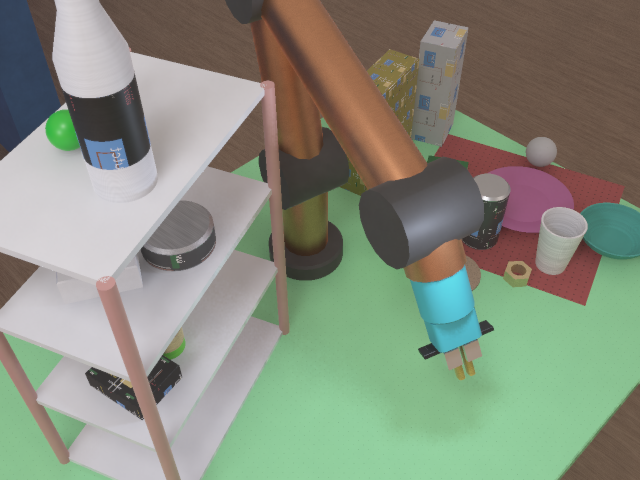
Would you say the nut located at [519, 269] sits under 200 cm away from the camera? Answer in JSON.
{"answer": true}
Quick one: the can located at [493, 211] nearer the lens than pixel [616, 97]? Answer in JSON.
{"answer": true}
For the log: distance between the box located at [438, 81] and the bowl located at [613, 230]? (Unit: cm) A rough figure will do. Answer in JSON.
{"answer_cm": 41}
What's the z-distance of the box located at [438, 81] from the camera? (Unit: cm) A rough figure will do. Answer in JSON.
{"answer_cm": 131}
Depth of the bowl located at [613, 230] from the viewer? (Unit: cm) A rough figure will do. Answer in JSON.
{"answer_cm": 124}
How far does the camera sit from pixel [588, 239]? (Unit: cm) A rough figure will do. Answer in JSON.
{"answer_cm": 122}
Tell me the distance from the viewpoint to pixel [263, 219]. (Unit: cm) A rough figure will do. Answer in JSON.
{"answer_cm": 127}
